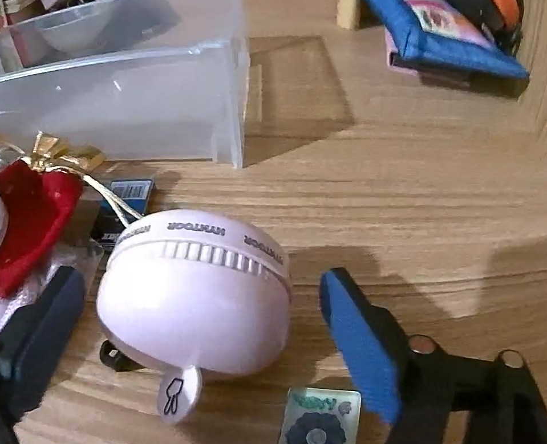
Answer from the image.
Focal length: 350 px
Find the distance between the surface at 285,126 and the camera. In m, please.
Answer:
0.227 m
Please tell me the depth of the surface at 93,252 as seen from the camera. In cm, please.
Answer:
14.0 cm
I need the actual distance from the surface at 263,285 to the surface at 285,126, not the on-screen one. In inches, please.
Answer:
6.0 in
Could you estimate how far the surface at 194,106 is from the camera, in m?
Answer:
0.172 m
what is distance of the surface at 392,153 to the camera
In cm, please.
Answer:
20.8 cm
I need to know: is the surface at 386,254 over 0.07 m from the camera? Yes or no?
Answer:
Yes
